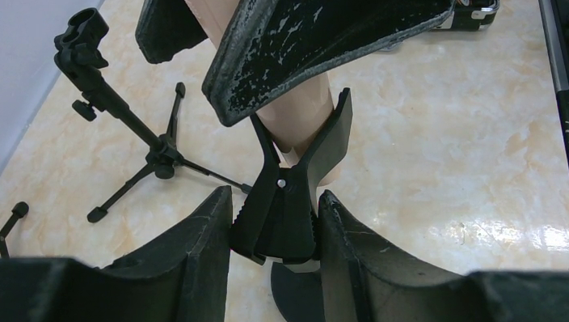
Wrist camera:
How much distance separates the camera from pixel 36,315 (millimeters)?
about 32 millimeters
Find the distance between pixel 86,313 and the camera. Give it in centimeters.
about 4.0 centimeters
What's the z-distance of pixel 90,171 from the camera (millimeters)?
about 462 millimeters
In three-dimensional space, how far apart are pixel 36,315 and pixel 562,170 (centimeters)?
about 41.9 centimeters
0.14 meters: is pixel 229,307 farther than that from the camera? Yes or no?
yes
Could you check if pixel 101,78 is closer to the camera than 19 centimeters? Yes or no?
no
